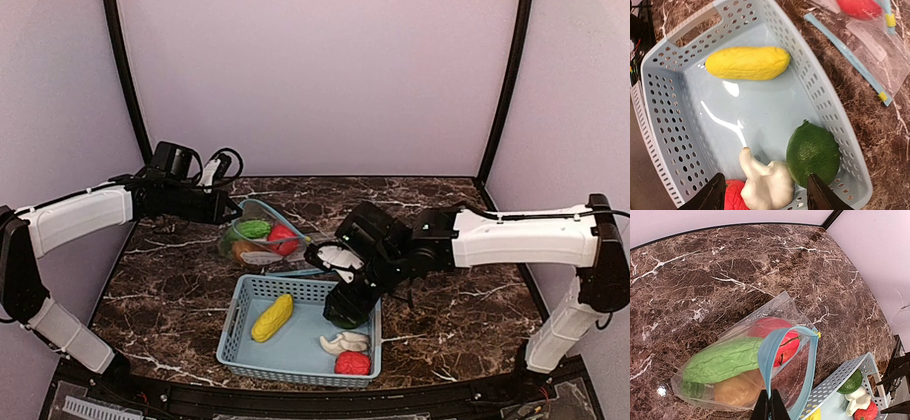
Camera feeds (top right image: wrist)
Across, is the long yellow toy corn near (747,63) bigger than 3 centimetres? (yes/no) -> yes
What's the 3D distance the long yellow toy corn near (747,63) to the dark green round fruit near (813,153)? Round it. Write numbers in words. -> thirteen centimetres
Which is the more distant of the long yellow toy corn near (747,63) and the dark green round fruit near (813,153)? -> the long yellow toy corn
